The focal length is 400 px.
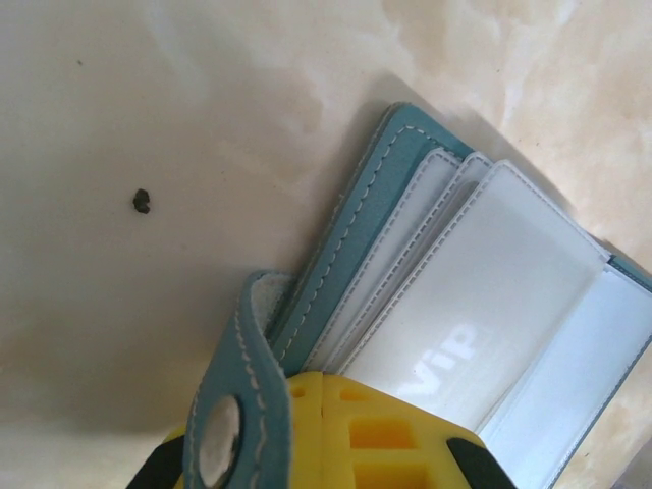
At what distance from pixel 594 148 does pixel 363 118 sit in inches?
2.99

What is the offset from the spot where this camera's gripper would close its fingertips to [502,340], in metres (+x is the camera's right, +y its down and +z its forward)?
(0.050, -0.008, 0.017)

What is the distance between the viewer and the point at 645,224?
0.450 ft

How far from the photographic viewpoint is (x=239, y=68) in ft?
0.221

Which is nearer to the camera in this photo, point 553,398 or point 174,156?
point 174,156

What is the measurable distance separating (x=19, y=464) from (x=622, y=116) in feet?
0.549

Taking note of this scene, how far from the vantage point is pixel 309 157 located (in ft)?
0.256

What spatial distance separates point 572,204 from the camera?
11.7cm

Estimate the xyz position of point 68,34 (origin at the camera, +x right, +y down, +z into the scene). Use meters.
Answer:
(-0.036, -0.030, 0.056)

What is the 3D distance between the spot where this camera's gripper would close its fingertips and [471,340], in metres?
0.042

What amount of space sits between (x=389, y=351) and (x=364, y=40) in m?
0.067

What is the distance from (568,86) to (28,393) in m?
0.136

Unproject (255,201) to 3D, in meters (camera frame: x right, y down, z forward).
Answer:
(-0.012, -0.009, 0.077)

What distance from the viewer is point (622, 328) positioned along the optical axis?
0.479ft

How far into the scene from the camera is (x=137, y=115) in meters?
0.063

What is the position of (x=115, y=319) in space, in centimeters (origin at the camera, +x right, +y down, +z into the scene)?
(-3.8, 1.3, 7.4)

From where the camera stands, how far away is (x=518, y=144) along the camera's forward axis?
9.9cm

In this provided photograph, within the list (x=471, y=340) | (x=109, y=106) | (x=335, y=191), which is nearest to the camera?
(x=109, y=106)

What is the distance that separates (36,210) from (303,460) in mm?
56

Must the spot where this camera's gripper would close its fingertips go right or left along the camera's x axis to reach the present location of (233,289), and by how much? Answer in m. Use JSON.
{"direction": "left", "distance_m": 0.018}

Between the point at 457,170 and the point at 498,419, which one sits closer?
the point at 457,170

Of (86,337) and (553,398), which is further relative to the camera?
(553,398)

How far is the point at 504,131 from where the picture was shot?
9.6 cm

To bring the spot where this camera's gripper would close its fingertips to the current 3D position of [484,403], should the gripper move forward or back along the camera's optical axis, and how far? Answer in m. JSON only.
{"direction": "forward", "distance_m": 0.026}

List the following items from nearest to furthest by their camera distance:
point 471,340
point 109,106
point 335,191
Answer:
1. point 109,106
2. point 335,191
3. point 471,340

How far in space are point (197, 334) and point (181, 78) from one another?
1.90 inches

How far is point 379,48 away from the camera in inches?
2.99
